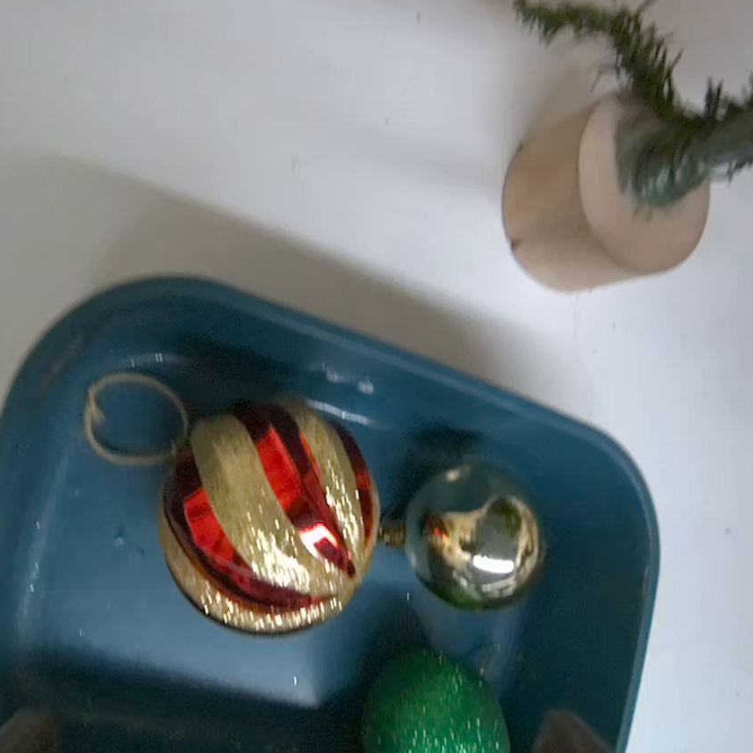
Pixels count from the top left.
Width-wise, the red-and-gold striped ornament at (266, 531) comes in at 6.8 cm.
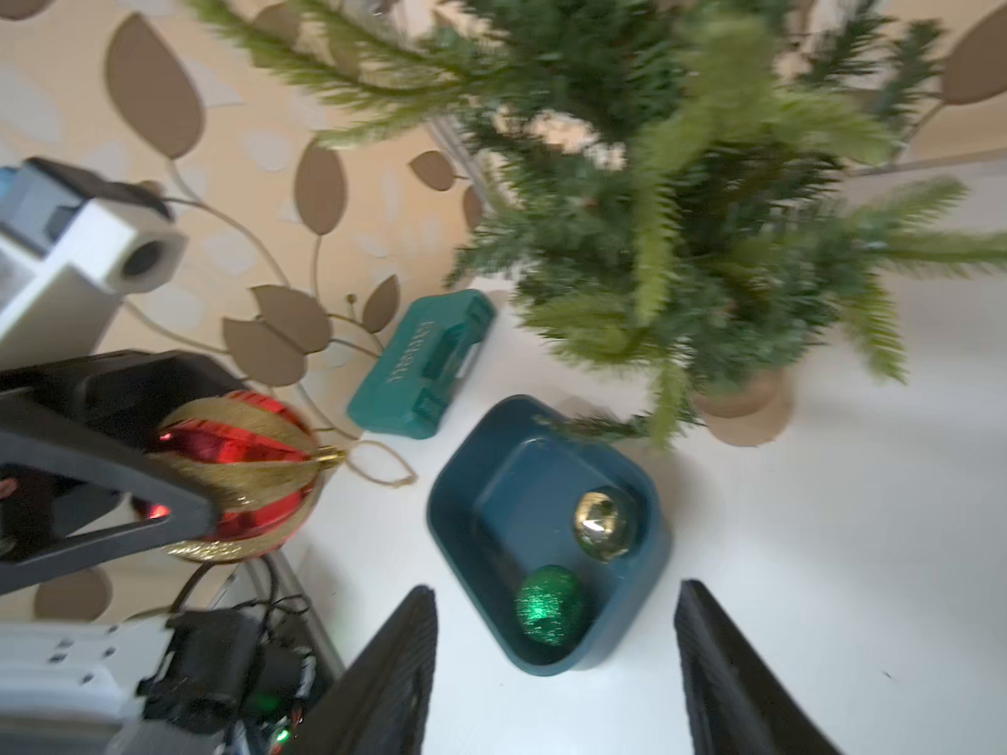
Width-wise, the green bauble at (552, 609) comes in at 5.8 cm.
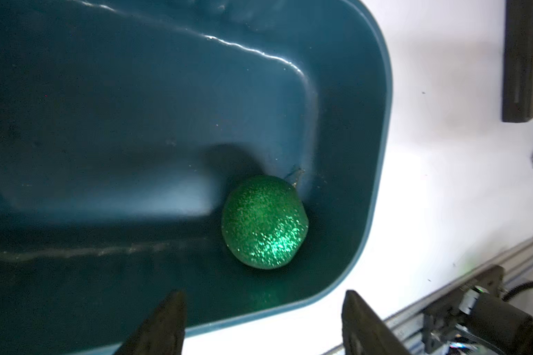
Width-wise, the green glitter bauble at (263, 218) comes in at 5.4 cm.
